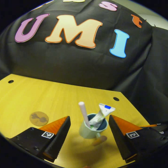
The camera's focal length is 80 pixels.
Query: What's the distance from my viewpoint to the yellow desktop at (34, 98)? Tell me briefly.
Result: Roughly 34.5 cm from the viewpoint.
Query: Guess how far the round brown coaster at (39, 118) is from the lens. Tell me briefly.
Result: Roughly 24.0 cm from the viewpoint.
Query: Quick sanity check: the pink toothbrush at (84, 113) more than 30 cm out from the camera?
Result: No
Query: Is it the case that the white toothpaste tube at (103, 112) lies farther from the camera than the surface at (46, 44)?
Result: No
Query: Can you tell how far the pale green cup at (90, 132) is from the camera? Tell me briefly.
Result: That's 17.4 cm.
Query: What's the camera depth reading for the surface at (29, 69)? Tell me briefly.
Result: The depth is 46.3 cm.
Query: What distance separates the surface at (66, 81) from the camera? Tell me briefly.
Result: Around 58.8 cm.
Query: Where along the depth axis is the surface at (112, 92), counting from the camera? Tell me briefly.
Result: Depth: 63.9 cm.
